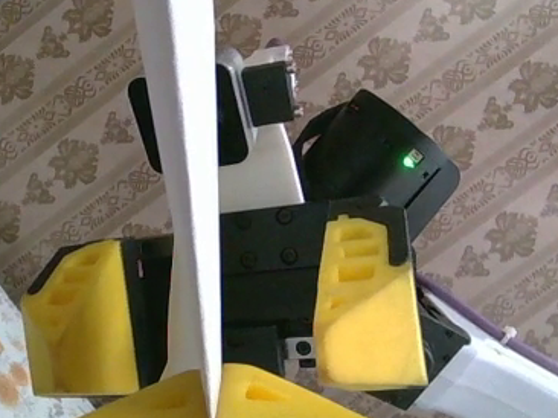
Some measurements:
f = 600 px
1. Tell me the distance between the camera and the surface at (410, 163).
0.291 metres.
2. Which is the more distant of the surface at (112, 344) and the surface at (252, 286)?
The surface at (252, 286).
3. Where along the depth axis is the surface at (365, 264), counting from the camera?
0.175 metres.
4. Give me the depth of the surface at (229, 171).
0.227 metres.
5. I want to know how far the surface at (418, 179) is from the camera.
0.299 metres.
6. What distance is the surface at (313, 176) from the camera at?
0.297 metres.
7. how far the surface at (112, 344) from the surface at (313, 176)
0.139 metres.
